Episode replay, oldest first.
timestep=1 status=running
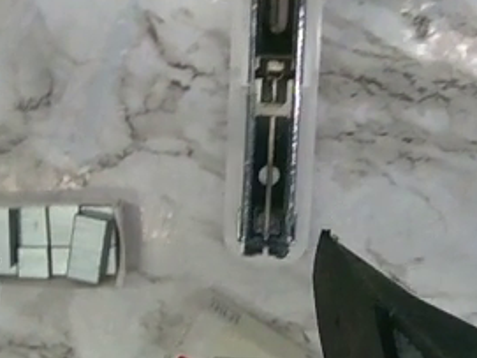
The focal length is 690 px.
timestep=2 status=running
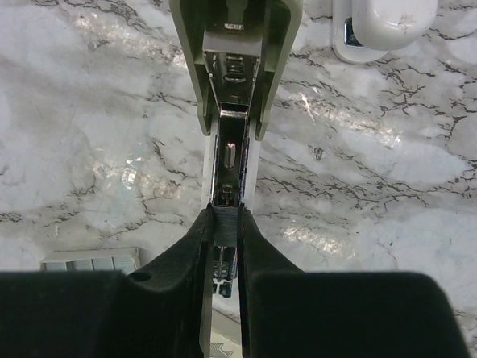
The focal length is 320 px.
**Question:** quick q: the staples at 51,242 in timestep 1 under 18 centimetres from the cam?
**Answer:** no

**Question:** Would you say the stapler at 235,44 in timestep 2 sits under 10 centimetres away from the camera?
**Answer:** yes

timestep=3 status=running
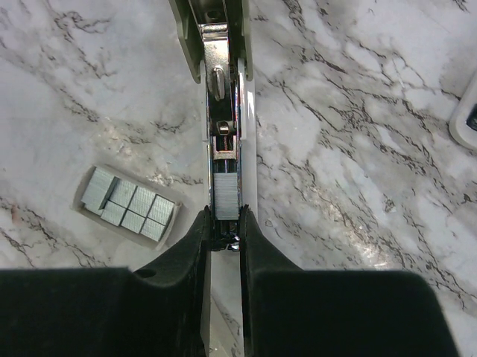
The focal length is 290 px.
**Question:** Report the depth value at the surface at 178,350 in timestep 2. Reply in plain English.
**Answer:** The camera is 6.4 centimetres from the surface at 178,350 in timestep 2.

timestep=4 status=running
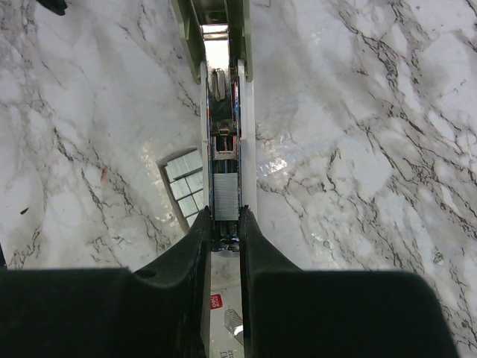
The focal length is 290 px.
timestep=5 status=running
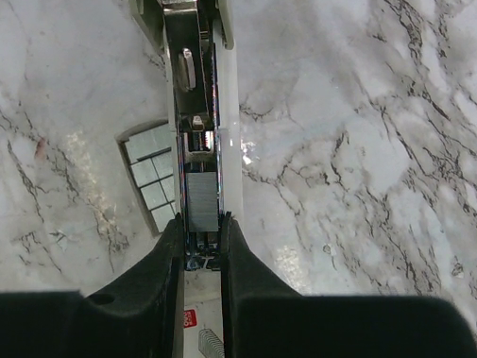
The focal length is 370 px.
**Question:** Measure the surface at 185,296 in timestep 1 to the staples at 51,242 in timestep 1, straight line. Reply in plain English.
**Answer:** approx 5.4 centimetres

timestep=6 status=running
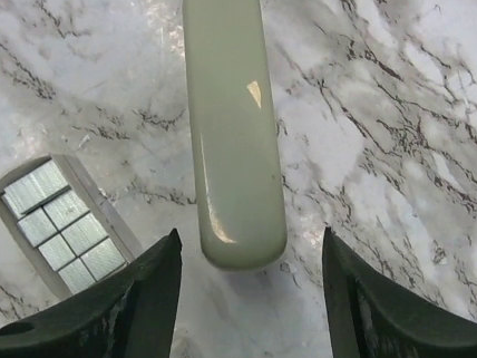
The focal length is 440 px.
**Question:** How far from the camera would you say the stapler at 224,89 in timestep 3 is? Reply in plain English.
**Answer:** It's about 12.8 centimetres away.

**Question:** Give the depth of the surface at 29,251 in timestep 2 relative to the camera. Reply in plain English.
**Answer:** About 19.6 centimetres from the camera.

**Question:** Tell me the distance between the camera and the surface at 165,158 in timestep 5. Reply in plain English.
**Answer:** About 18.8 centimetres from the camera.

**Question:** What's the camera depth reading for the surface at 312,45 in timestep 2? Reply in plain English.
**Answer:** I'd estimate 16.6 centimetres.

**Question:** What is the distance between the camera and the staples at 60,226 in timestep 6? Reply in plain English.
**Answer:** 18.1 centimetres, roughly.

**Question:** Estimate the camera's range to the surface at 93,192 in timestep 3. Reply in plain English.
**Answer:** That's 17.0 centimetres.

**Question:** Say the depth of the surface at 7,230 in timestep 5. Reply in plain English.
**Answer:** 18.9 centimetres, roughly.

